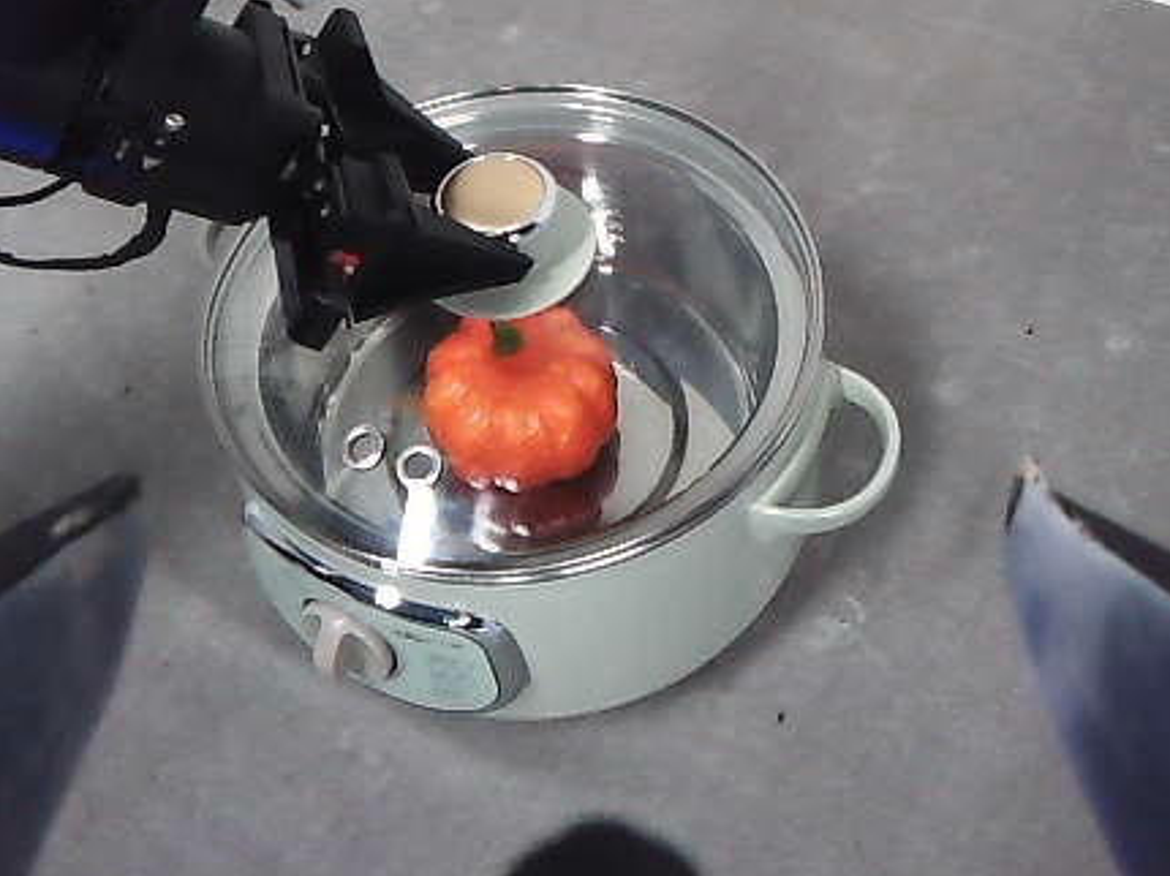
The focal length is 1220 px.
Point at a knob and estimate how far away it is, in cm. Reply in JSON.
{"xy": [496, 189], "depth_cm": 43.9}
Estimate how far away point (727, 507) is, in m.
0.417
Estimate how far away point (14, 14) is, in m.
0.325
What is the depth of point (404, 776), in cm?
49.3
